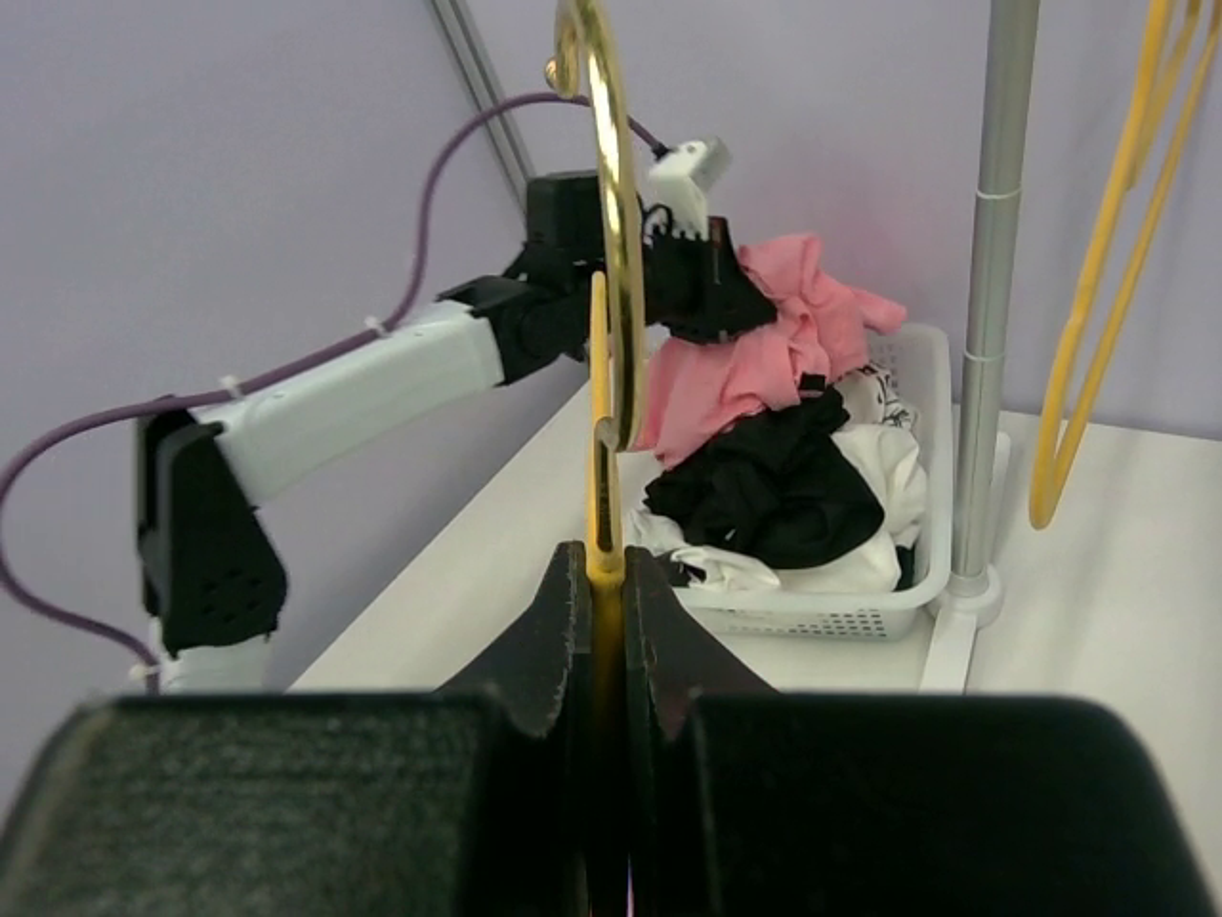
**Which way does the white plastic laundry basket located at 913,352 have to go in the picture to reach the black garment located at 770,491? Up or down?**
down

**Compared with 0.2m, is the black garment located at 770,491 narrower?**
Yes

**Centring the white plastic laundry basket located at 913,352 horizontally in the frame: does it need to travel right or left?**
left

